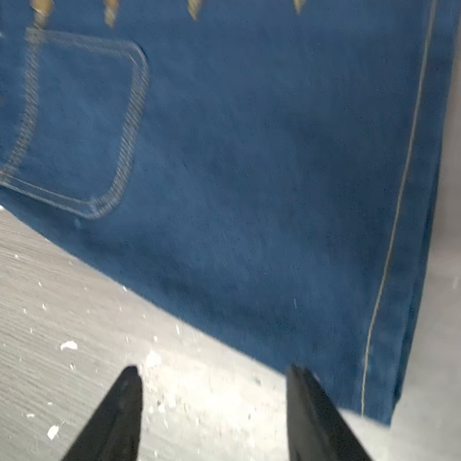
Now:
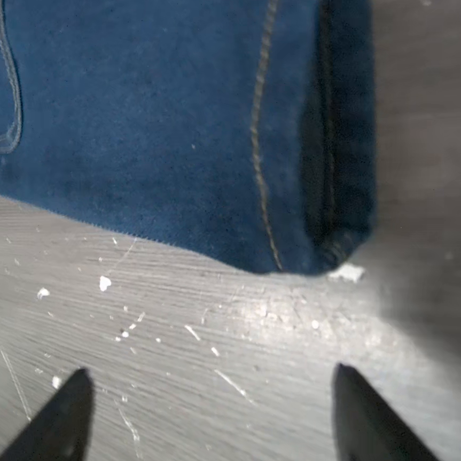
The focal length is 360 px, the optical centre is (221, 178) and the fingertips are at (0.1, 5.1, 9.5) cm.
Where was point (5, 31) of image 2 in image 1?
[134, 135]
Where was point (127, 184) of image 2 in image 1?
[227, 304]
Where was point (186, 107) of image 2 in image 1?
[293, 271]
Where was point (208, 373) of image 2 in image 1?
[240, 459]
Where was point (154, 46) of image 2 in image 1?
[275, 218]
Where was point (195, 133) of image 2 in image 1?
[298, 293]
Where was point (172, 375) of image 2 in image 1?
[201, 453]
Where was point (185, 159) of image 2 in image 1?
[286, 308]
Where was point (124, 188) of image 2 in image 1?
[224, 306]
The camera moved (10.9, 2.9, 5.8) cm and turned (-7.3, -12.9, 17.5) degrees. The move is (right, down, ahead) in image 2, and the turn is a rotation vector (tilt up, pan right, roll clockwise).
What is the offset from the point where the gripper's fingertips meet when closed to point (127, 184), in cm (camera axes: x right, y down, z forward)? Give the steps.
In image 1: (227, 304)
Lens distortion: small
Corrected for the turn = (227, 304) rotated by (7.3, 12.9, -17.5) degrees = (338, 239)
Shift in x = 338 − 127 = 211 px
Pixels from centre = 338 − 221 = 117 px
Depth = (focal length × move right − pixels from centre × move ahead) / shift = (360 × 10.9 − 117 × 5.8) / 211 = (3924 − 678.6) / 211 = 3245.4 / 211 = 15.4 cm
Right of the camera = (x − centre x) × depth / focal length = (127 − 221) × 15.4 / 360 = -4.0 cm
Down from the camera = (y − centre y) × depth / focal length = (184 − 178) × 15.4 / 360 = 0.3 cm
Offset = (right, down, depth) − fingertips = (-4.0, 0.3, 15.4) − (0.1, 5.1, 9.5) = (-4.1, -4.8, 5.9) cm
Between the fingers? no
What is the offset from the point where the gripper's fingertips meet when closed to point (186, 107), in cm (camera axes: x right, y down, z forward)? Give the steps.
In image 1: (293, 271)
Lens distortion: small
Corrected for the turn = (293, 271) rotated by (7.3, 12.9, -17.5) degrees = (399, 189)
Shift in x = 399 − 186 = 213 px
Pixels from centre = 399 − 221 = 178 px
Depth = (focal length × move right − pixels from centre × move ahead) / shift = (360 × 10.9 − 178 × 5.8) / 213 = (3924 − 1032.4) / 213 = 2891.6 / 213 = 13.6 cm
Right of the camera ≈ -1.3 cm
Down from the camera ≈ -2.5 cm
Offset = (right, down, depth) − fingertips = (-1.3, -2.5, 13.6) − (0.1, 5.1, 9.5) = (-1.4, -7.6, 4.1) cm
Between the fingers? no
